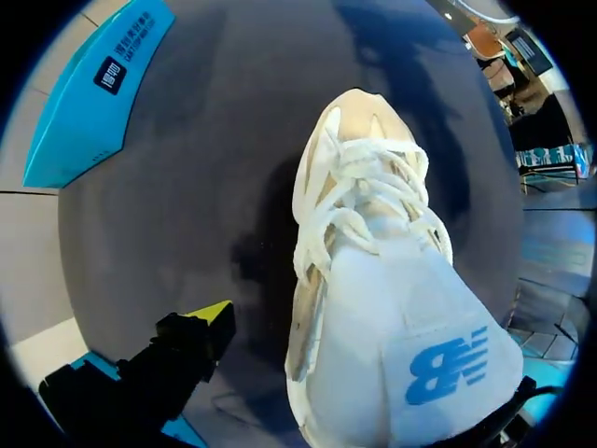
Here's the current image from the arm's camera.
Guess how far the surface at (x=291, y=136) is from the lens. Answer in cm. A rough figure will do.
Answer:
18
From where this photo was taken, how far away is the surface at (x=458, y=221) (cm)? A rough figure will do.
Answer:
17
In three-dimensional space, how far apart are the surface at (x=291, y=136) and the surface at (x=167, y=217) (cm)? A rough figure will do.
Answer:
16
I'd like the distance from the camera to the surface at (x=463, y=232). Answer in cm. A rough figure will do.
Answer:
17
